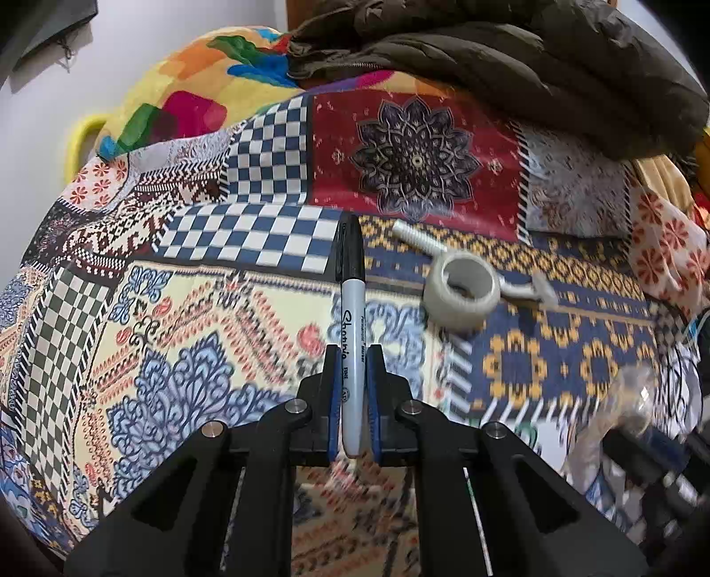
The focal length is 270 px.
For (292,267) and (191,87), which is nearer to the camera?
(292,267)

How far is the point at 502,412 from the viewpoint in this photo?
0.360ft

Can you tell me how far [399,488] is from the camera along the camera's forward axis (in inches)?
3.72

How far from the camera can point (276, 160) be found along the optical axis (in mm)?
244

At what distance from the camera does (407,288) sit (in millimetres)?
147

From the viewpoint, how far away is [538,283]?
0.139m

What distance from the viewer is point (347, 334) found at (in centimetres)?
12.3

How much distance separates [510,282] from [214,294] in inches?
7.10

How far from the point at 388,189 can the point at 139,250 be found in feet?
0.752

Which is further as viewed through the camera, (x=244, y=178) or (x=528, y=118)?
(x=244, y=178)

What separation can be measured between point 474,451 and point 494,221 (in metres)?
0.220

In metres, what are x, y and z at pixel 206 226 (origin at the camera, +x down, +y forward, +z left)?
(-0.045, 0.180, 0.112)

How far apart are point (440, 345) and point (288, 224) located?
0.119m

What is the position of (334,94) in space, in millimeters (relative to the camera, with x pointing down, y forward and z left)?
(-175, 205, 19)

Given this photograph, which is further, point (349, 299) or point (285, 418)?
point (349, 299)

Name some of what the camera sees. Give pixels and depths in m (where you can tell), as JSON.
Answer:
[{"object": "grey Sharpie marker", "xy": [353, 301], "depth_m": 0.131}, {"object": "bright multicoloured pillow", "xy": [199, 97], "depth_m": 0.292}, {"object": "white disposable razor", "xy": [522, 292], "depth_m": 0.137}, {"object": "brown padded jacket", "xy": [510, 61]}]

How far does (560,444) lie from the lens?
0.315ft

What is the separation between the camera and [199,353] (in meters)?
0.128
